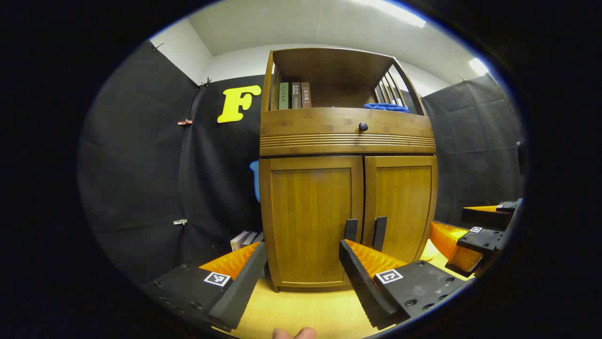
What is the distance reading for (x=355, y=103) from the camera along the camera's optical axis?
78.6 centimetres

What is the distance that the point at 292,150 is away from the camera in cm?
39.1

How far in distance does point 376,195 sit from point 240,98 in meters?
1.041

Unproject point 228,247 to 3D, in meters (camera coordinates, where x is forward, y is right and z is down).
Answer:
(0.829, -0.494, 0.580)

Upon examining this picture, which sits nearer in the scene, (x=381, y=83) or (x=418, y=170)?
(x=418, y=170)

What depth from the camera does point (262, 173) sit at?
396mm

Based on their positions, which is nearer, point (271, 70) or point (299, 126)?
point (299, 126)

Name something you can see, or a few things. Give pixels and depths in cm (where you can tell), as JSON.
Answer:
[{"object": "yellow floor", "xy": [301, 311]}, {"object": "shoe cabinet", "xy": [348, 151], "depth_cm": 37.9}]

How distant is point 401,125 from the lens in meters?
0.363

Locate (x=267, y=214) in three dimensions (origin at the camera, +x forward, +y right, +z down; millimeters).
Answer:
(393, -90, 130)

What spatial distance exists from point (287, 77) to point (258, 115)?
0.323 meters

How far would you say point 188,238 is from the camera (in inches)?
27.72

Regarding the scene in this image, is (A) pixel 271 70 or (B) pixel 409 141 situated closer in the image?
(B) pixel 409 141

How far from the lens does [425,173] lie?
350 mm

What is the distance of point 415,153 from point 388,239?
306 millimetres

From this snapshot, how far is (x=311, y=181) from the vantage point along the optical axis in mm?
391

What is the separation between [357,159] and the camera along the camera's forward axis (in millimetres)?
379

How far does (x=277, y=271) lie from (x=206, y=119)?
107.1 centimetres
